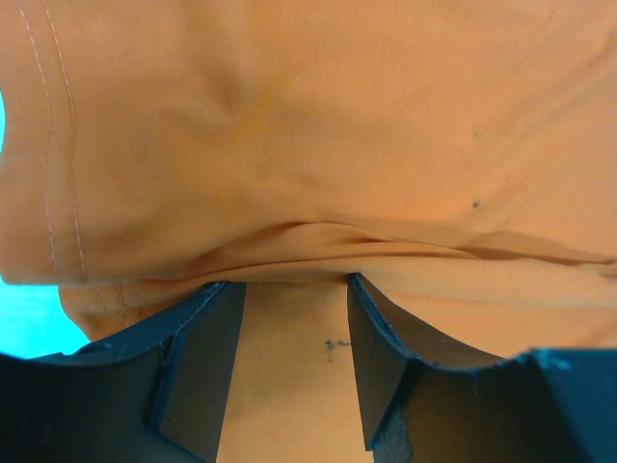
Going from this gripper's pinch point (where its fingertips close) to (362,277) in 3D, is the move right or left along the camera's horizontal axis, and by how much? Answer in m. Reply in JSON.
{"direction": "right", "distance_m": 0.024}

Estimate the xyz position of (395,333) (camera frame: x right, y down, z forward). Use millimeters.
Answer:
(20, 22, 85)

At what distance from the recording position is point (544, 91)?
181 mm

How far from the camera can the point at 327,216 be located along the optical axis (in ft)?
0.499

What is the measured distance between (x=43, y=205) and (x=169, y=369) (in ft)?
0.244

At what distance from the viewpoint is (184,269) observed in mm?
135

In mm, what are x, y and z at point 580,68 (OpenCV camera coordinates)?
(135, -83, 184)

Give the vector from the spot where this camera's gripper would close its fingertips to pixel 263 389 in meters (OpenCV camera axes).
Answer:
(-0.014, 0.049, 0.015)

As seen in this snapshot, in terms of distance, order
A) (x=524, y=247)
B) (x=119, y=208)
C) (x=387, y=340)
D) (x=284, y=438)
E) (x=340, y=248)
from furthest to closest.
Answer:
(x=524, y=247) > (x=284, y=438) > (x=340, y=248) > (x=119, y=208) > (x=387, y=340)

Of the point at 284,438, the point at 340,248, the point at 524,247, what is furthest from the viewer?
the point at 524,247

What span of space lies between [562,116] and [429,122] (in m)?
0.082

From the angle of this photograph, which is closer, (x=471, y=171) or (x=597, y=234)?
(x=471, y=171)

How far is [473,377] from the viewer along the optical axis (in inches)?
1.63

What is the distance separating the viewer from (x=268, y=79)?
13.2 cm

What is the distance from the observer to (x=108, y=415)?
5.4 centimetres

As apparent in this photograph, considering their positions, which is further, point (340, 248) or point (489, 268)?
point (489, 268)

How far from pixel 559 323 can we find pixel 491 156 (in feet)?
0.386

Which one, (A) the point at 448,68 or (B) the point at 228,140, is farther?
(A) the point at 448,68

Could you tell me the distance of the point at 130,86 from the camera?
117 millimetres

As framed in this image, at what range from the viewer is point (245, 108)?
132 mm

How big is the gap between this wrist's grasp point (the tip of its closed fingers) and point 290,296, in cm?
1.2

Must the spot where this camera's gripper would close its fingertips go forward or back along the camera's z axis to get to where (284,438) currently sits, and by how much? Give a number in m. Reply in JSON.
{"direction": "forward", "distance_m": 0.024}

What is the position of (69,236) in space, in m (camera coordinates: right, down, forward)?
(-0.073, 0.000, 0.117)

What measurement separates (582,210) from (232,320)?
19.9 cm

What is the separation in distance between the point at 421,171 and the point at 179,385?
128 mm

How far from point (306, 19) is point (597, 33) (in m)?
0.149

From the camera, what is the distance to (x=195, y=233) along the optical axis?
13.1 centimetres
